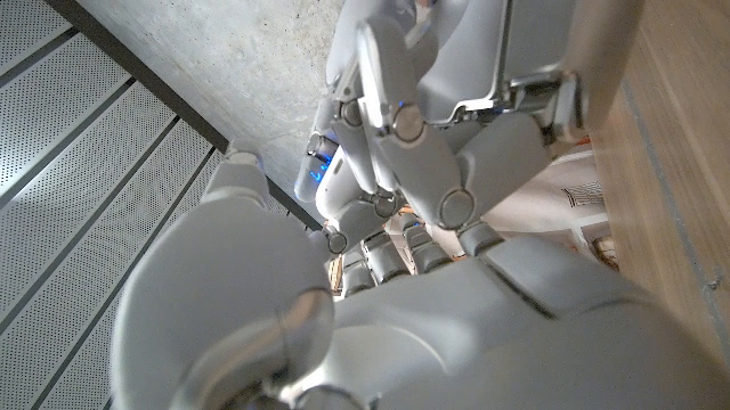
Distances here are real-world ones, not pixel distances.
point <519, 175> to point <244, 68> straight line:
44.3 in.
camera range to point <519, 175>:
3.6 in.
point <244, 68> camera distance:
38.4 in.
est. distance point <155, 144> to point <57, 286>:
22.9 in.
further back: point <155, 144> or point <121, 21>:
Point <155, 144>.
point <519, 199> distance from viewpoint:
27.4 in.
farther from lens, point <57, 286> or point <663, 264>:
Point <57, 286>.
